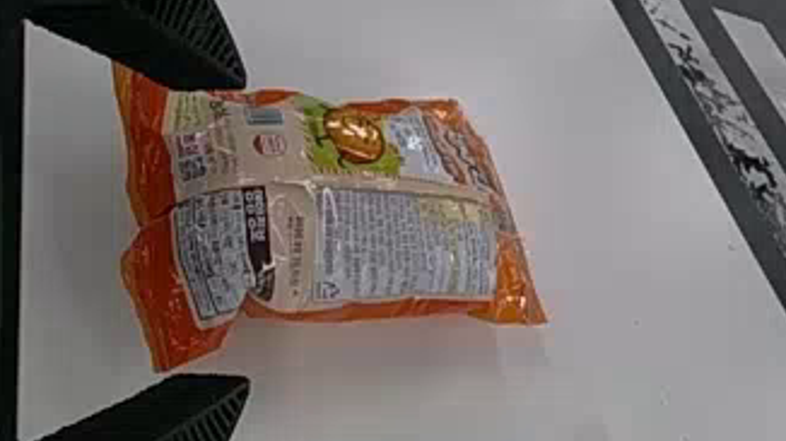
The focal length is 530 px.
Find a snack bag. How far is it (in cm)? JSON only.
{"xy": [341, 220], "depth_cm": 25.3}
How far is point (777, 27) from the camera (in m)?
3.42
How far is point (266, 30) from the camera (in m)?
0.38
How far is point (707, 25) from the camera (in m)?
2.87
